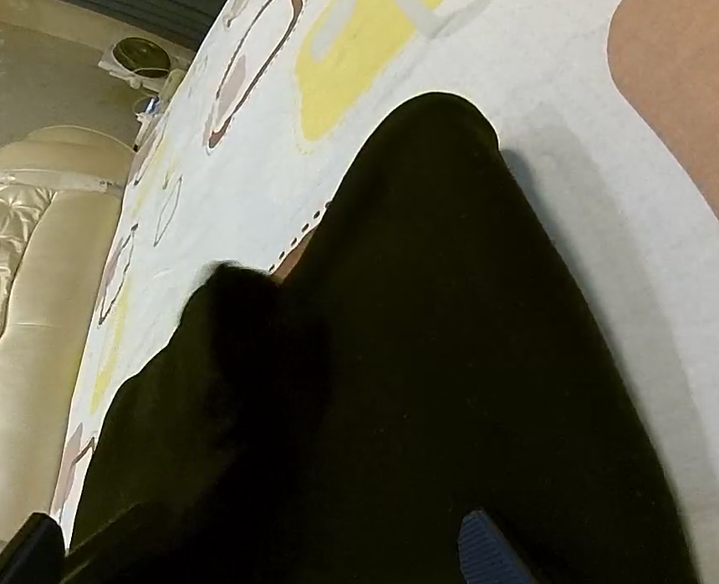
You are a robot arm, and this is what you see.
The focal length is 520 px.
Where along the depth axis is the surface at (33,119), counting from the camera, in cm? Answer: 203.1 cm
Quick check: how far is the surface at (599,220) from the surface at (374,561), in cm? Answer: 11.6 cm
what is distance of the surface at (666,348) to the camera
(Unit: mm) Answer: 105 mm
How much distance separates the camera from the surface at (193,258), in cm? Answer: 51.4 cm
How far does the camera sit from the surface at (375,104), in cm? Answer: 27.7 cm
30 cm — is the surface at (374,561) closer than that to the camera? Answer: yep
